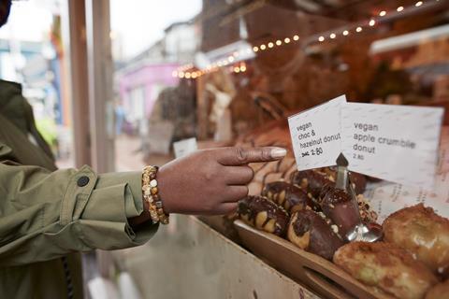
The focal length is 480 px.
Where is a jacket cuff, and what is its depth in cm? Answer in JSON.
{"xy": [106, 208], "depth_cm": 57.0}
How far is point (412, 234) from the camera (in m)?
0.563
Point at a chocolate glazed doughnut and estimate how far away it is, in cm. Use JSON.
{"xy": [288, 196], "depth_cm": 74.1}
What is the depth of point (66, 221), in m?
0.567
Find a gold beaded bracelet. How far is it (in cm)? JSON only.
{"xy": [153, 195], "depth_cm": 58.0}
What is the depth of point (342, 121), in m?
0.547
